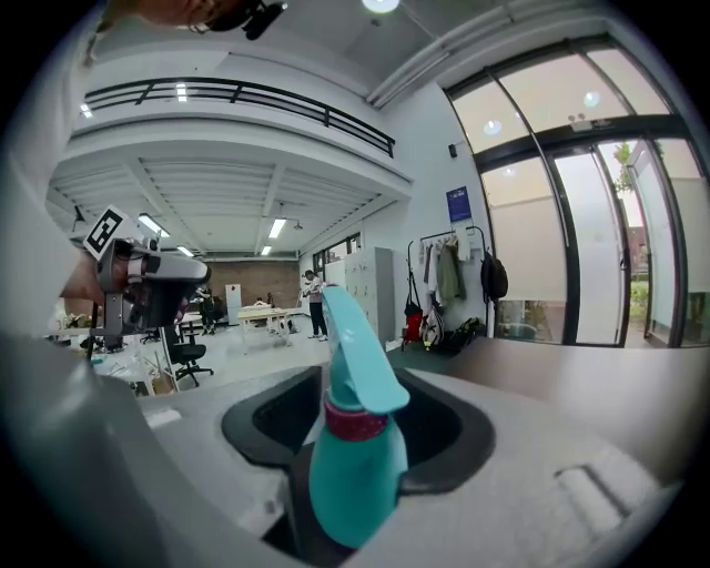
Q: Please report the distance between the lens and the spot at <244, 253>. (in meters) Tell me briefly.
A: I'd say 5.11 m.
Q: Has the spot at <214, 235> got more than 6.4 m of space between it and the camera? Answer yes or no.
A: No
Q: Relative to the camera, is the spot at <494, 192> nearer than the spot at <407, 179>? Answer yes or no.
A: Yes
